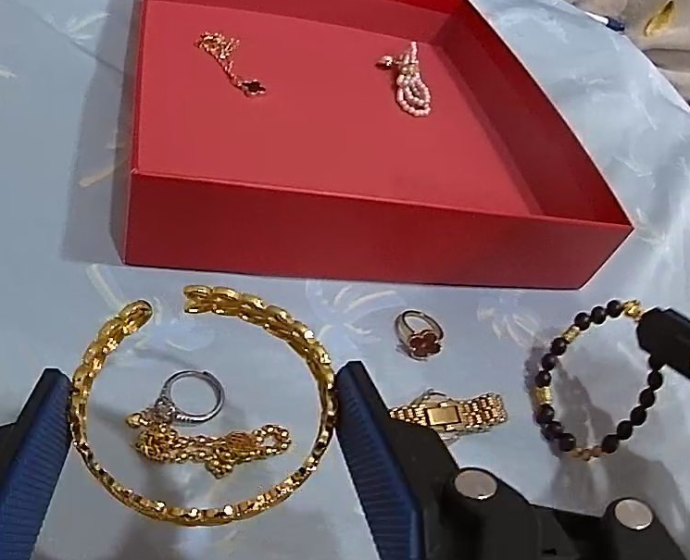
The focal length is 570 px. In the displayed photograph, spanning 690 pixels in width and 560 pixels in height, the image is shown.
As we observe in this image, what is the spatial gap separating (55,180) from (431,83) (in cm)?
26.7

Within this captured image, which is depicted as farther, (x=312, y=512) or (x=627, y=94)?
(x=627, y=94)

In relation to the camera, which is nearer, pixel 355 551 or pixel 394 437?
pixel 394 437

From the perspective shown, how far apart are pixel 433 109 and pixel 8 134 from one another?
0.260 m

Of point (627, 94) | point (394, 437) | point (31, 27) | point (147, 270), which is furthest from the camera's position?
point (627, 94)

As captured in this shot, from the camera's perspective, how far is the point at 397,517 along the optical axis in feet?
0.261

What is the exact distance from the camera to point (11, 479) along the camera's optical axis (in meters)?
0.067

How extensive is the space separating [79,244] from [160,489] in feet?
0.339

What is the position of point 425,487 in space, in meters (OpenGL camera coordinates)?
(0.013, -0.030, -0.080)

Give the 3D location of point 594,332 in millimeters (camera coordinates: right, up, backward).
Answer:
(135, -30, -285)

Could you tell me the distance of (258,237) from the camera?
0.210 meters

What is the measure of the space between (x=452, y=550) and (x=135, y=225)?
161 millimetres

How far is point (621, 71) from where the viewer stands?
50.3 cm

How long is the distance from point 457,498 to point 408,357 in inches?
6.14

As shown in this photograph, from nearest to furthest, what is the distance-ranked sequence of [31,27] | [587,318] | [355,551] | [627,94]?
[355,551] < [587,318] < [31,27] < [627,94]

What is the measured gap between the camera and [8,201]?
204mm

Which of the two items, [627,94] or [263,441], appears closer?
[263,441]

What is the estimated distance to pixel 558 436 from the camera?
23.1cm

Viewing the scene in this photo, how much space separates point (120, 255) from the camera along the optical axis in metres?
0.211

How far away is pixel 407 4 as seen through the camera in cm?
39.2

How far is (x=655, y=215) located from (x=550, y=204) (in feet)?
0.445

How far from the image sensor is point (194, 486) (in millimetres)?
167

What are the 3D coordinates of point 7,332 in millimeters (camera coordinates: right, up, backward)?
(-115, -21, -171)
